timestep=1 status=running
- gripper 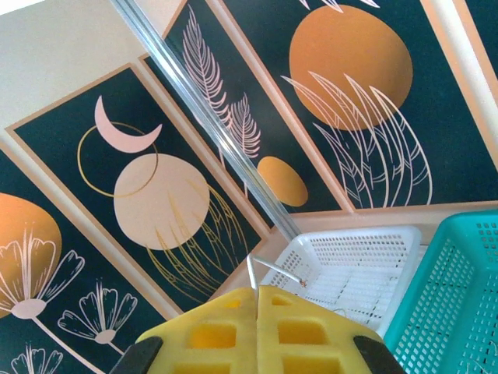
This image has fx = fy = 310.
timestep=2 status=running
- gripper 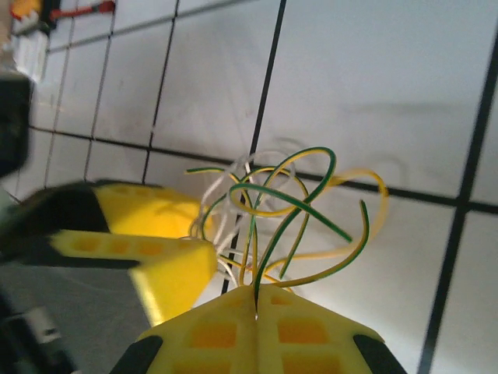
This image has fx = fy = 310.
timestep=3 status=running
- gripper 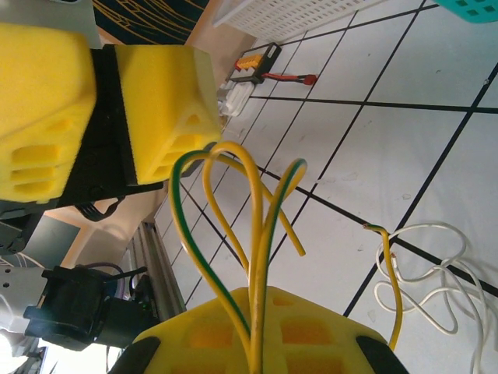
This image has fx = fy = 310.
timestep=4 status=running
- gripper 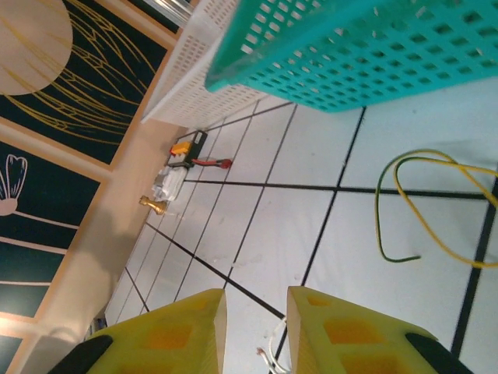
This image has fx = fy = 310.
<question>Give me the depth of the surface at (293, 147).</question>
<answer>Roughly 30.1 centimetres.</answer>
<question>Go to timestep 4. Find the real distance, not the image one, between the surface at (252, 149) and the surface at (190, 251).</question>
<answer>I'd say 15.4 centimetres.</answer>
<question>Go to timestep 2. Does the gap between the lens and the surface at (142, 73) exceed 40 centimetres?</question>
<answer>No</answer>
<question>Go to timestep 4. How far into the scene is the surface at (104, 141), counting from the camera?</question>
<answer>It's about 67.8 centimetres away.</answer>
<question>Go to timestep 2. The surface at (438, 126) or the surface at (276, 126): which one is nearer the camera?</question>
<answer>Going with the surface at (438, 126).</answer>
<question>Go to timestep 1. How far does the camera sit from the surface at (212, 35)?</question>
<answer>68.5 centimetres or so.</answer>
